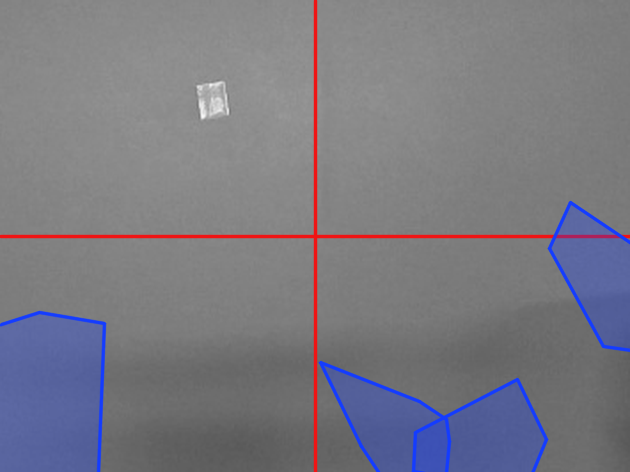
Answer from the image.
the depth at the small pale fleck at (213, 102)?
57.8 centimetres from the camera.
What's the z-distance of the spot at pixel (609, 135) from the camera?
Roughly 59.9 centimetres.
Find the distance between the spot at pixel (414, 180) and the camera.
It's roughly 59.2 centimetres from the lens.
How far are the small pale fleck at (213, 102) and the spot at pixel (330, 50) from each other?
Somewhere around 10.5 centimetres.
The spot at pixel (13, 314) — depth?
I'd say 57.8 centimetres.
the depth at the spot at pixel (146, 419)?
Maybe 59.1 centimetres.
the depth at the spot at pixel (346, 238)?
About 59.2 centimetres from the camera.
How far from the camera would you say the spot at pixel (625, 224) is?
The depth is 60.4 centimetres.
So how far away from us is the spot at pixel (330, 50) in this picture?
Approximately 58.1 centimetres.
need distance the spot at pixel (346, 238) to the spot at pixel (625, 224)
Around 22.9 centimetres, point to point.
